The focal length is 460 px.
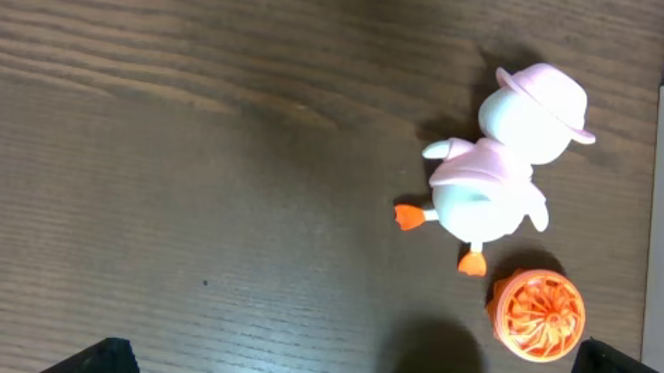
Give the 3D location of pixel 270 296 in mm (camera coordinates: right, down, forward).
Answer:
(-36, 66, 273)

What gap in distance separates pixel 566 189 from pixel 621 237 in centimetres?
4.7

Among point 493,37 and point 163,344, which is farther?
point 493,37

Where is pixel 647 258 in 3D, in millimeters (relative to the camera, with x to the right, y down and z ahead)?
(200, 45, 280)

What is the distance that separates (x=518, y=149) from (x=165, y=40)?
0.716ft

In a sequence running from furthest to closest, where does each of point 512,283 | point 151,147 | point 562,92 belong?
point 151,147
point 512,283
point 562,92

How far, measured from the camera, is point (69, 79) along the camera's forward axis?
28.1cm

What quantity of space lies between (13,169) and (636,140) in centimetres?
38.6

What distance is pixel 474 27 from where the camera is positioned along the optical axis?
0.957 feet

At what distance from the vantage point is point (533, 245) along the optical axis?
28.0 cm

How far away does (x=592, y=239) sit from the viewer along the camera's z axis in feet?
0.923

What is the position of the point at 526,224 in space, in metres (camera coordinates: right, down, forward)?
(0.122, 0.024, 0.281)

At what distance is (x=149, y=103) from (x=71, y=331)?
0.142 metres

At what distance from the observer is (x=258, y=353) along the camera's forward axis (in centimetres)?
26.9

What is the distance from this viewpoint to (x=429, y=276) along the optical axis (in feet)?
0.906

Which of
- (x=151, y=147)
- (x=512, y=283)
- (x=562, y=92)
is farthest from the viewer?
(x=151, y=147)

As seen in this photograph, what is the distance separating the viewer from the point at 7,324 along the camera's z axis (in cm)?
26.7

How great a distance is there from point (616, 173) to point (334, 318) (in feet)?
0.661

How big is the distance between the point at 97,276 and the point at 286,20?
0.192m

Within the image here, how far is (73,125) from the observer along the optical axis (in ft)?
0.913

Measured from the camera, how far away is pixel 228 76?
28.4 cm
